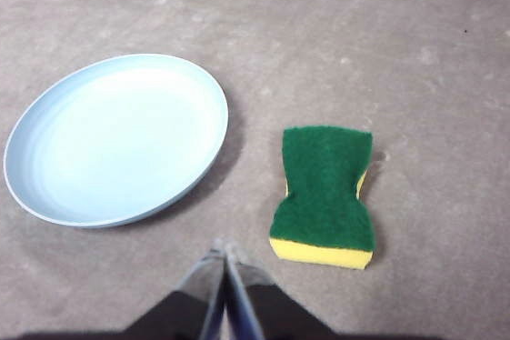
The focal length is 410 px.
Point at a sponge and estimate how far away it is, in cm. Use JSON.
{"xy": [321, 225], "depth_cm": 26.9}
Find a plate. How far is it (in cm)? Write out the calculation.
Position in the image: (116, 141)
Edges: (11, 194), (221, 89)
Span in pixels = √((221 - 11)² + (194 - 89)²) = 235 px
Actual span ≈ 19.5 cm
Distance from the camera = focal length · actual span / span in pixels = 410 · 19.5 / 235 = 34.0 cm
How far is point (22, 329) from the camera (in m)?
0.292
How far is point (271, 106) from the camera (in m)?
0.386
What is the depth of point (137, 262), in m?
0.310
